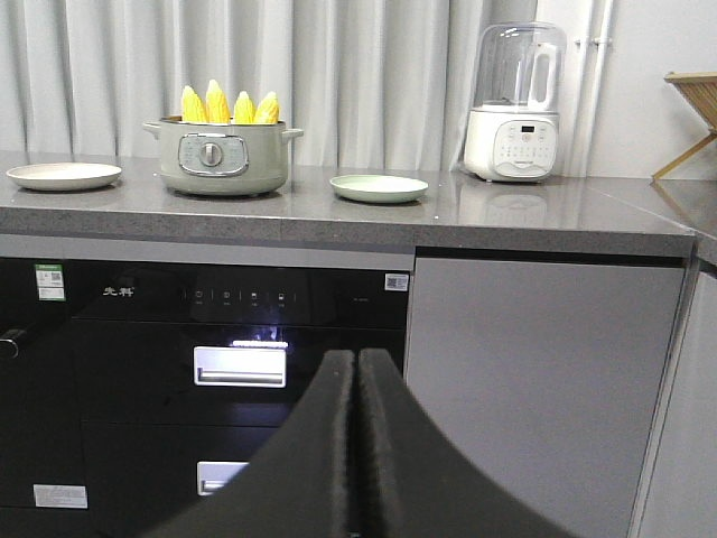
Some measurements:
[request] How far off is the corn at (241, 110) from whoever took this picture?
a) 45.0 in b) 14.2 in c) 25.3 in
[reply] a)
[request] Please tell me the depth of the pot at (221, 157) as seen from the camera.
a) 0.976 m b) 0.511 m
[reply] a)
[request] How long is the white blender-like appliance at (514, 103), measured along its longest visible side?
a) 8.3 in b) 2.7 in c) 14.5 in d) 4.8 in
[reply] c)
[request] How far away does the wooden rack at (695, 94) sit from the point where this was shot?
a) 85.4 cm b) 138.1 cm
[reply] b)
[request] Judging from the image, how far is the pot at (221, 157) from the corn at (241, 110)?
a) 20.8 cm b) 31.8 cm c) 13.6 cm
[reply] a)
